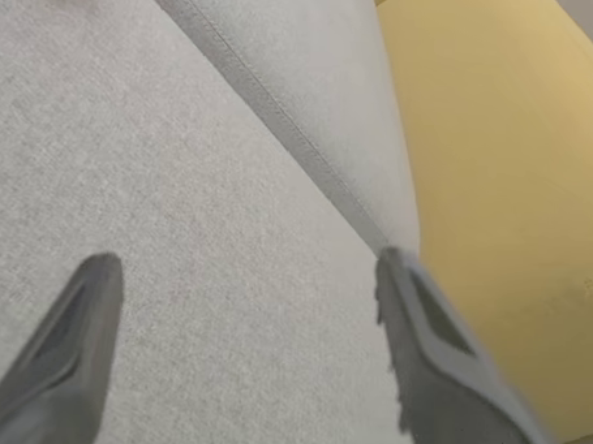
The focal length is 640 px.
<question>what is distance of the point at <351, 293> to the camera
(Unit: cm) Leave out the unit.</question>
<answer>43.6</answer>
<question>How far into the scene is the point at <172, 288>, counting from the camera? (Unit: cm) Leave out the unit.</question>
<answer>27.5</answer>
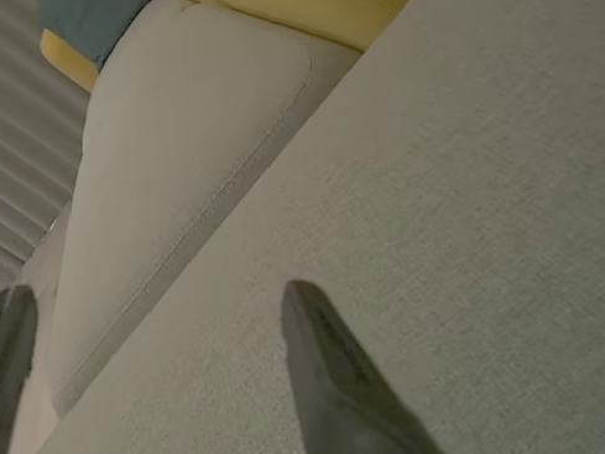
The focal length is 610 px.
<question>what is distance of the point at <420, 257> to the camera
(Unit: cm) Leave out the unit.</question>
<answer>26.7</answer>
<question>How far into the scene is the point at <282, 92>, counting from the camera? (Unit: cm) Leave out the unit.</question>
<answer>66.8</answer>
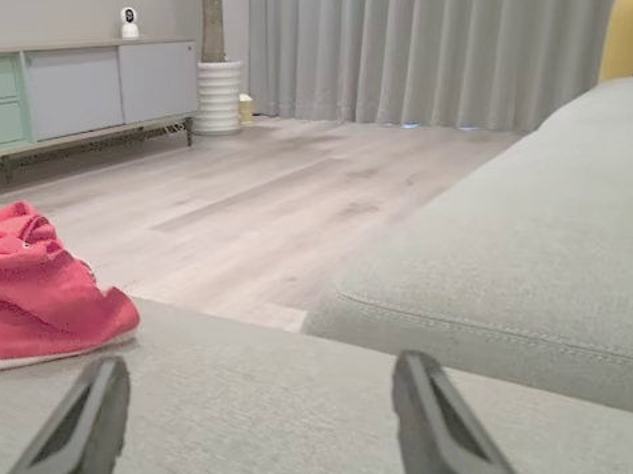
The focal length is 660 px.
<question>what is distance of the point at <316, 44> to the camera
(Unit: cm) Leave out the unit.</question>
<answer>404.4</answer>
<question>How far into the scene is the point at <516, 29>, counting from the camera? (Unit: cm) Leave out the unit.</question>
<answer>356.0</answer>
